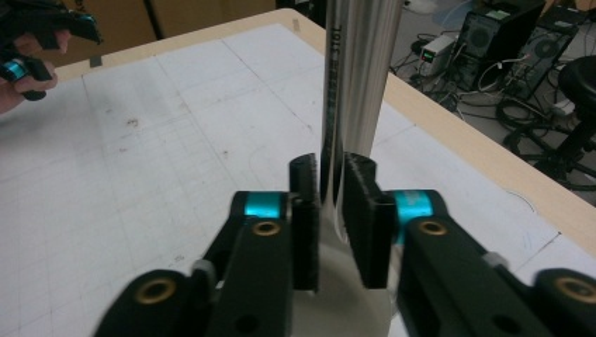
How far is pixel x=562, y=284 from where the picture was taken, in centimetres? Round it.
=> 5 cm.
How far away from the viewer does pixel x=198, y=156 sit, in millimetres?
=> 390 mm.
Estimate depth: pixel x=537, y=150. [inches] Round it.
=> 51 in.
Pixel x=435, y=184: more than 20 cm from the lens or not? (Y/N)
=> Y.
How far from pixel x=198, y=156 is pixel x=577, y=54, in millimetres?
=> 2340 mm.
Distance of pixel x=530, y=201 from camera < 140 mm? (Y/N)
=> N.
